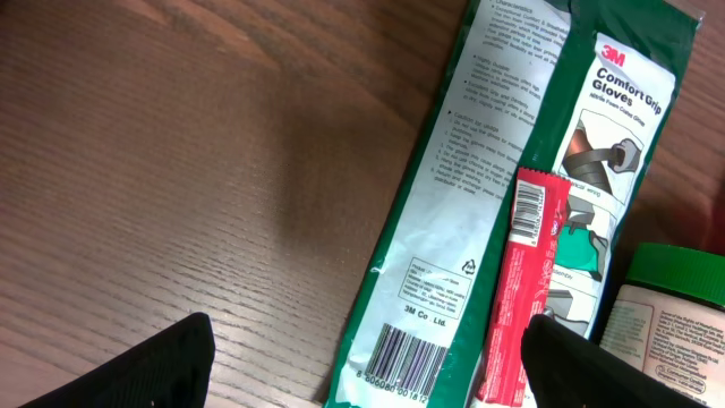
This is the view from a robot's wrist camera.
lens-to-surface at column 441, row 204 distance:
193 mm
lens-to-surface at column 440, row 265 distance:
192 mm
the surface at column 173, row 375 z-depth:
78 mm
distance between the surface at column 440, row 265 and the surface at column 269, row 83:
131 mm
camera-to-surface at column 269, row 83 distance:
193 mm
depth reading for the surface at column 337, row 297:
199 mm
